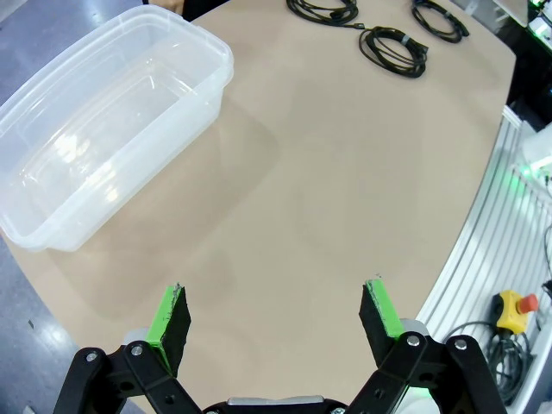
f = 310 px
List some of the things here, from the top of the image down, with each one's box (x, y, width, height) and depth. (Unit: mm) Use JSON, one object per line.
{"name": "coiled black cable", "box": [411, 0, 58, 43], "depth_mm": 617}
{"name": "clear plastic container", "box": [0, 5, 233, 246], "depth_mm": 389}
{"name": "coiled black cable", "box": [359, 27, 69, 51], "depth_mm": 520}
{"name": "coiled black cable", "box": [443, 321, 90, 84], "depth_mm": 499}

